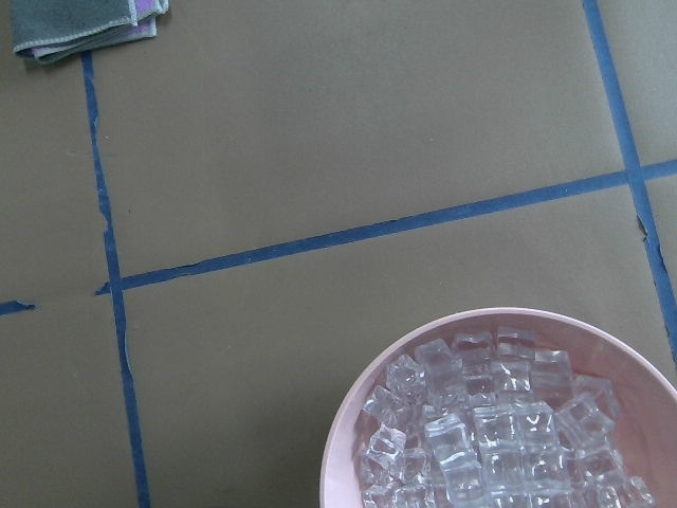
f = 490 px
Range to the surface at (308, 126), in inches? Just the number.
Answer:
15.3
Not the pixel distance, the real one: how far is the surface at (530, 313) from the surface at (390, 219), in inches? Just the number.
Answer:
5.6
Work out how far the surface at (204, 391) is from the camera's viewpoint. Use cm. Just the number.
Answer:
38.2
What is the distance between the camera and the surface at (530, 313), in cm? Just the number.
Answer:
25.9
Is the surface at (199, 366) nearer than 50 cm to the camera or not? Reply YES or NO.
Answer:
YES.
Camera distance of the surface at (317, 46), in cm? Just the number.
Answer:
39.4
